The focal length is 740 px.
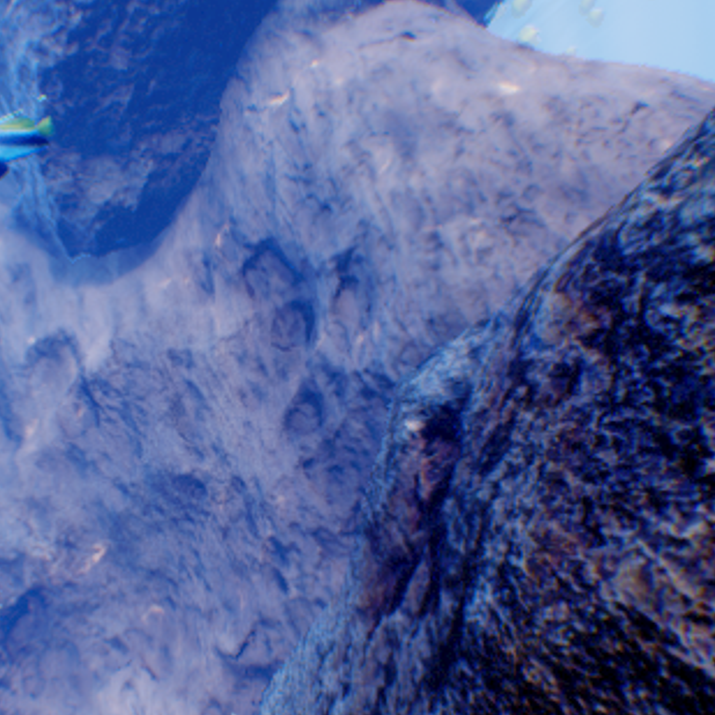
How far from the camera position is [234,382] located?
7276 millimetres

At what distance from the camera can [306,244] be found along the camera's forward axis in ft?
23.0

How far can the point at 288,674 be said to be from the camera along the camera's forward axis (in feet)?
12.6

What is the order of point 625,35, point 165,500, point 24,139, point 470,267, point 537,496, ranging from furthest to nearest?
point 625,35 → point 165,500 → point 470,267 → point 24,139 → point 537,496

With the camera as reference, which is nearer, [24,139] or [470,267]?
[24,139]

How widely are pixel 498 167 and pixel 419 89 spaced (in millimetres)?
1117

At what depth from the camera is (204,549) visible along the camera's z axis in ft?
24.1

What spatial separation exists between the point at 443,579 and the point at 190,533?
5447 mm

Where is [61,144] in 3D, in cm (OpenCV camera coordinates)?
(-307, -218, 741)

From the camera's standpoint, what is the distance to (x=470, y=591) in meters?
2.17

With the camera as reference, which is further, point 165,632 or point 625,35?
point 625,35

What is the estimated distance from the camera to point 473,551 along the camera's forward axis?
232cm

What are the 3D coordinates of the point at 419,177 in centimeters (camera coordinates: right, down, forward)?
(43, -140, 618)

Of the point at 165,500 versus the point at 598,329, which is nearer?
the point at 598,329

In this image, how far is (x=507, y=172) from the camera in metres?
5.99

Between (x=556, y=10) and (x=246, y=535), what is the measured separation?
43.3m

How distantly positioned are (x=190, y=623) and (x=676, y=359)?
21.9 ft

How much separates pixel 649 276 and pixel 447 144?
14.4ft

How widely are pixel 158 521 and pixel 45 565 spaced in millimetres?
1422

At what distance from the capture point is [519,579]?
6.38 feet

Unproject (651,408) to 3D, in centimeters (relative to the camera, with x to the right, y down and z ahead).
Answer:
(65, 13, 184)

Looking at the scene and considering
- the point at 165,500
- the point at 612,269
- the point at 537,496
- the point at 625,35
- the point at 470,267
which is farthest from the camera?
the point at 625,35

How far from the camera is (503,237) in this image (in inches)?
227
